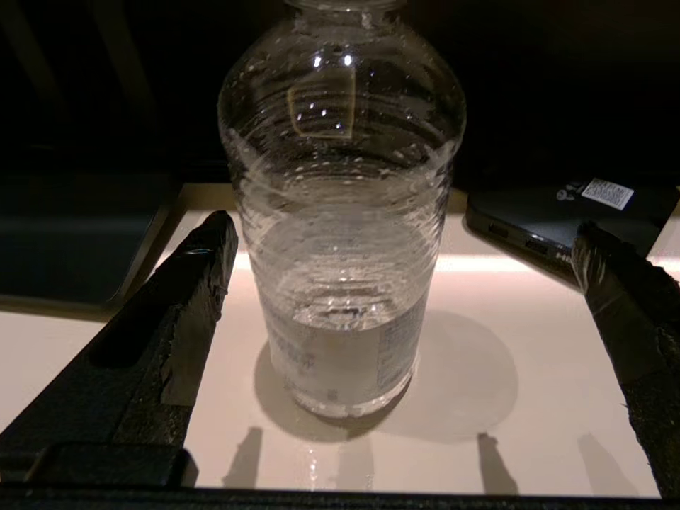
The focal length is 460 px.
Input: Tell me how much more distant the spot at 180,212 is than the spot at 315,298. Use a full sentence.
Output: The spot at 180,212 is farther from the camera than the spot at 315,298 by 0.155 m.
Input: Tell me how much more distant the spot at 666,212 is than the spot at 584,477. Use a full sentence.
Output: The spot at 666,212 is farther from the camera than the spot at 584,477 by 0.088 m.
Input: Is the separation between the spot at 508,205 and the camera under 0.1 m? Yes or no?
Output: no
